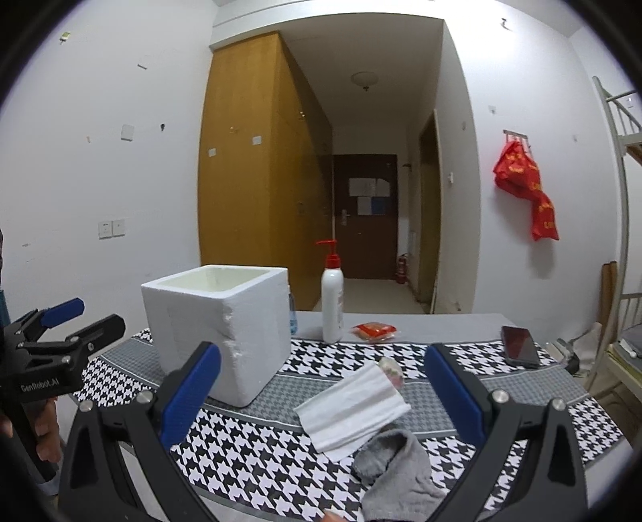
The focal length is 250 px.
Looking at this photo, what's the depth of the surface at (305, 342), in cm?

Roughly 48.2 centimeters.

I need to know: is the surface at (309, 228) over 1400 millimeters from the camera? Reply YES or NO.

YES

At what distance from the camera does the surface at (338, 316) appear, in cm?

It's about 46.4 centimeters away.

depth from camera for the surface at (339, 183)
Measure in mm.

Approximately 3789 millimeters.

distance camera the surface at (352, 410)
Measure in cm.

I'd say 24.9 centimeters.

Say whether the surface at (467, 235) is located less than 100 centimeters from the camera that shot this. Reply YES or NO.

NO

